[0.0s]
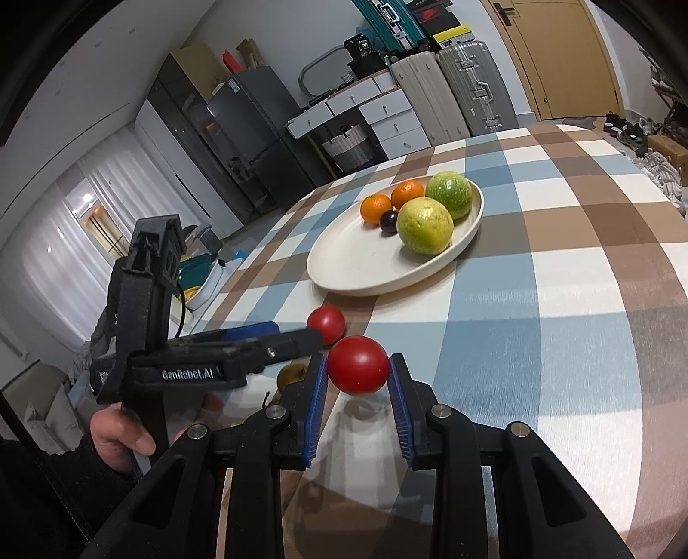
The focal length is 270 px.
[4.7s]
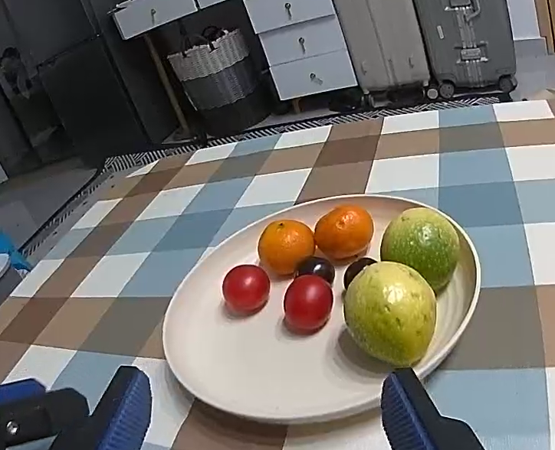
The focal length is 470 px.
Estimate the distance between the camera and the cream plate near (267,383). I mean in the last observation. 25.1 centimeters
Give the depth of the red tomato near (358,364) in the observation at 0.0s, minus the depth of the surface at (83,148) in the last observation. -252.5 centimeters
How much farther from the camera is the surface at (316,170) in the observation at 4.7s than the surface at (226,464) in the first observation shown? 41.4 centimeters
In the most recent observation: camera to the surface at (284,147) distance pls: 55.6 centimeters
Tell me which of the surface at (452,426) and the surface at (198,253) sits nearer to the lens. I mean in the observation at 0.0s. the surface at (452,426)
